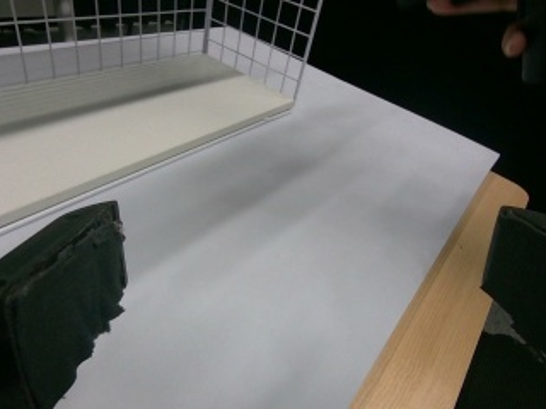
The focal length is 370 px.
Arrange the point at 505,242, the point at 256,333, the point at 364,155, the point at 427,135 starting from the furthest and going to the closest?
the point at 427,135 > the point at 364,155 > the point at 256,333 > the point at 505,242

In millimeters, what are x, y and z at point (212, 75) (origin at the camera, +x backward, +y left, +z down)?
(-448, 74, -156)

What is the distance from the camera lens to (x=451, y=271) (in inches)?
12.91

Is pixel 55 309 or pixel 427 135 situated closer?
pixel 55 309

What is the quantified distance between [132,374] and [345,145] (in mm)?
319

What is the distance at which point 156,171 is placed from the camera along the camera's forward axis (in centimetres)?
30.9

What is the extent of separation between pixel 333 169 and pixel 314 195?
0.05m

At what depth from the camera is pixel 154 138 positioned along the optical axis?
1.057 ft

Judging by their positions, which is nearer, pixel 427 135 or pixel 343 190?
pixel 343 190

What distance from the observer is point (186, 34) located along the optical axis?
1.796 ft

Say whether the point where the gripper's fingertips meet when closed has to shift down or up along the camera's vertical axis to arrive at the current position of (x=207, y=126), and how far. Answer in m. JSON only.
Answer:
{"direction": "up", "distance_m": 0.082}

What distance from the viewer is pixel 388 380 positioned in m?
0.23

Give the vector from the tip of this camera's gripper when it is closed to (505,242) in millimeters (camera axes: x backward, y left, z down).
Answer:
(30, -44, 1)

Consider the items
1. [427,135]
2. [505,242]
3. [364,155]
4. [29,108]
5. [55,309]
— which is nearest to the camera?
[55,309]

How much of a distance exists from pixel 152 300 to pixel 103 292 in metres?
0.15

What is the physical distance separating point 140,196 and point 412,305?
8.63 inches

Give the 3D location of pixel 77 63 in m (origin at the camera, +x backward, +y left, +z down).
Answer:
(-0.387, 0.206, -0.149)

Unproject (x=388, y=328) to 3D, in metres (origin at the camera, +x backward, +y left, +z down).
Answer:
(-0.241, -0.075, 0.081)

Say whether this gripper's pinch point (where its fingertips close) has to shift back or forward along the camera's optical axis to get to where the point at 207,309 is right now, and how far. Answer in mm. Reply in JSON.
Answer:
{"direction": "forward", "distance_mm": 108}

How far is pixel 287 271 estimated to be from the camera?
0.26 metres

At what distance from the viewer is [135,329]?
0.661 ft

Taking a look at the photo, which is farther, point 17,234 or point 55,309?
point 17,234

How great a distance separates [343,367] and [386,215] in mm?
161

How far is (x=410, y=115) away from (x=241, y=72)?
25.1 cm

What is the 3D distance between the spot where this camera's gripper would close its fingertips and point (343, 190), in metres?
0.25

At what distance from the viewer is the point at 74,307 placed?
6.8 cm

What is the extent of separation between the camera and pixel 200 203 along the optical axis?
11.49 inches
